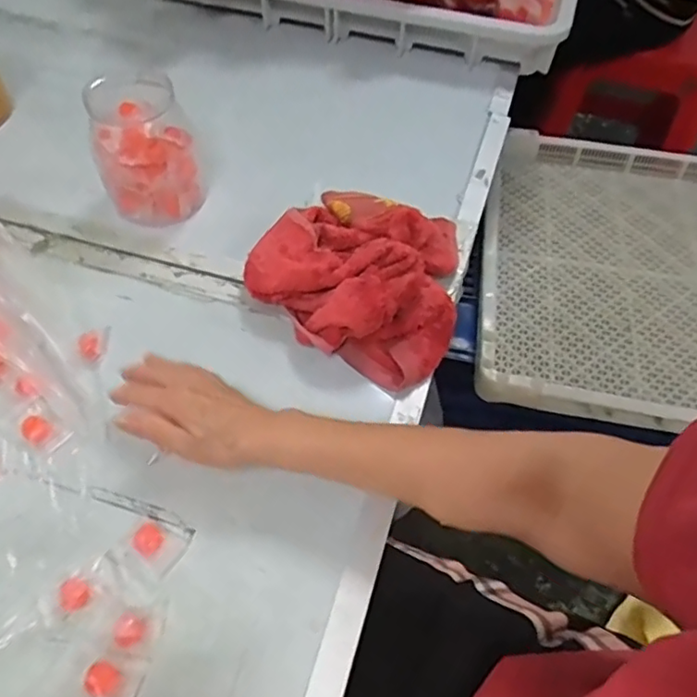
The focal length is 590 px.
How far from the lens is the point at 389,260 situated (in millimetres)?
521

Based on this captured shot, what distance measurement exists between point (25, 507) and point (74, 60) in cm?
58.6

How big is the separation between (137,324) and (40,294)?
0.097m

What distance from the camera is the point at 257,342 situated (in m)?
0.555

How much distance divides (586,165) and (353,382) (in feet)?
2.311

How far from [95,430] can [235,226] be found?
549 millimetres

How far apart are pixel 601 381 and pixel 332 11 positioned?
604 millimetres

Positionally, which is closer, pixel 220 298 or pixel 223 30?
pixel 220 298

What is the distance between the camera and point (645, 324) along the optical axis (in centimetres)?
82.9

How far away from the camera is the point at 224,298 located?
580 millimetres

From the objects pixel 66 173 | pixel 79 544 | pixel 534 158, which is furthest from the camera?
pixel 534 158

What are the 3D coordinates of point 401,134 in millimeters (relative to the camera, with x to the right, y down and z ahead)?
(77, -311, 863)

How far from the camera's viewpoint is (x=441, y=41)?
0.786 metres

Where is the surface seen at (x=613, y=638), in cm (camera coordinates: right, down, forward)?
(20.3, 22.2, 45.4)

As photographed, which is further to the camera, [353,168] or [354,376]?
[353,168]

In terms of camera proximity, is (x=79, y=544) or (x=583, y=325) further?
(x=583, y=325)

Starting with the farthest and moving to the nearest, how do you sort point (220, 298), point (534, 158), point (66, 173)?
point (534, 158)
point (66, 173)
point (220, 298)

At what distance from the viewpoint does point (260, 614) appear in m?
0.419

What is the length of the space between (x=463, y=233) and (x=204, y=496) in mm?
370

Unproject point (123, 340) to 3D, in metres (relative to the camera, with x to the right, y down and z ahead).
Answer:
(-0.206, -0.007, 0.544)

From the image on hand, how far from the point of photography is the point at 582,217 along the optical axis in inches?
37.08

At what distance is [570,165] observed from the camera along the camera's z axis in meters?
1.004

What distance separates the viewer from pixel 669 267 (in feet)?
2.912
